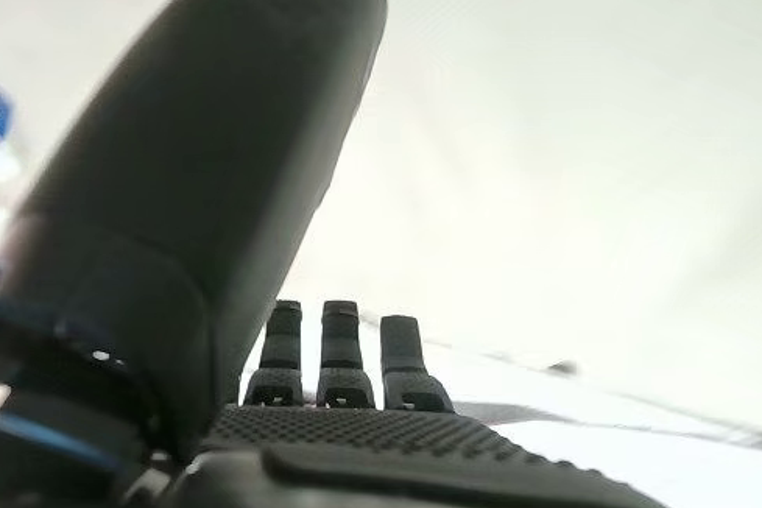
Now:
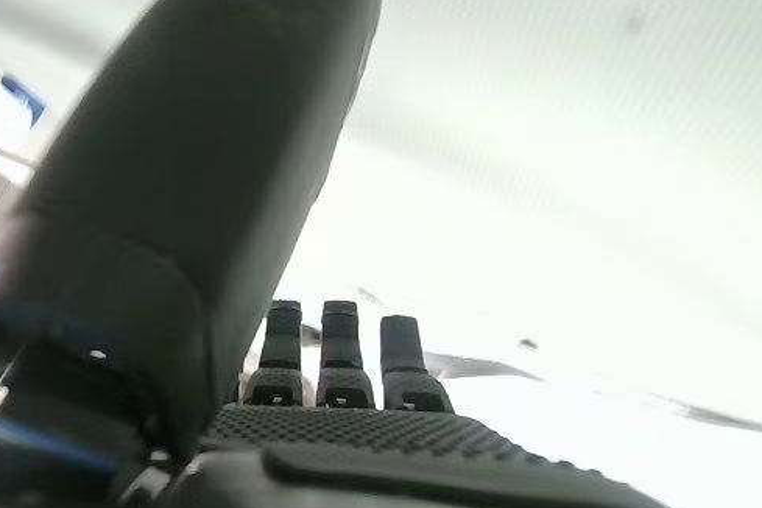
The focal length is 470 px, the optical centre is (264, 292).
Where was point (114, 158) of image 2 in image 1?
on the gripper
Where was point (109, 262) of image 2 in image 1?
on the gripper
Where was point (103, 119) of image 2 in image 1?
on the gripper
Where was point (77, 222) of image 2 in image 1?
on the gripper
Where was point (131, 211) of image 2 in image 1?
on the gripper
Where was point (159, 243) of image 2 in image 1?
on the gripper
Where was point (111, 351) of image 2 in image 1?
on the gripper
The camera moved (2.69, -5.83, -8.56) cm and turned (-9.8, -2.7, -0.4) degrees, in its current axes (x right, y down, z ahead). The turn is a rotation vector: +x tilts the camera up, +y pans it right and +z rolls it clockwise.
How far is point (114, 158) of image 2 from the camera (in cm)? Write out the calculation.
In image 1: it moves with the camera, so can't triangulate
Depth by eye ~ 5.6 cm
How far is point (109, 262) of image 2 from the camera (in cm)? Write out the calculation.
In image 1: it moves with the camera, so can't triangulate
Depth by eye ~ 5.1 cm
